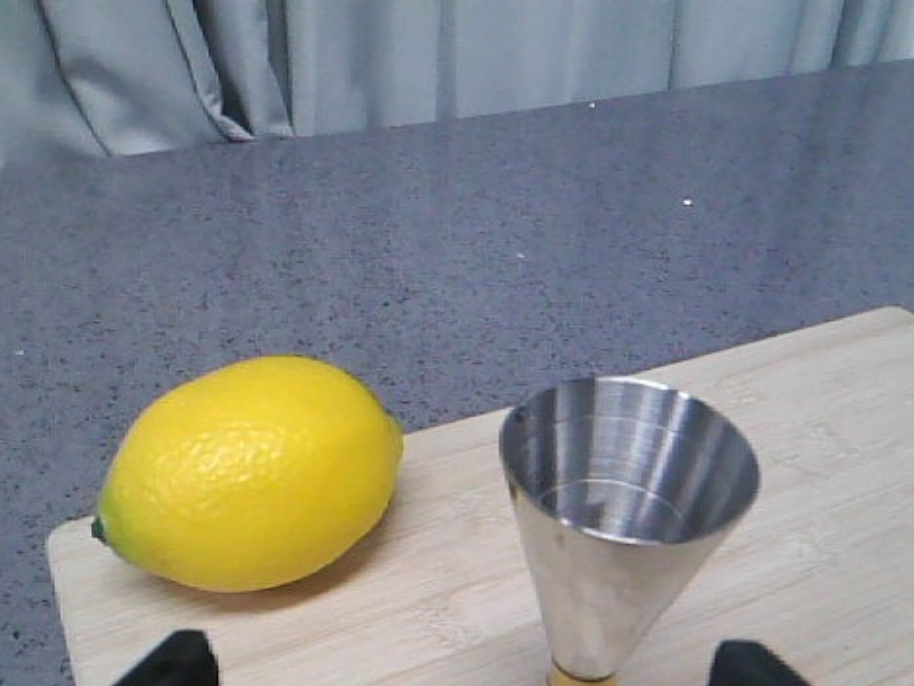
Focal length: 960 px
Set the gripper width for the lemon: how wide is it? Answer in centimeters. No need to be exact. Answer: 8
Kindly provide the distance between the lemon near [250, 472] and the jigger near [610, 605]. Answer in centimeters. No need to be exact. Answer: 12
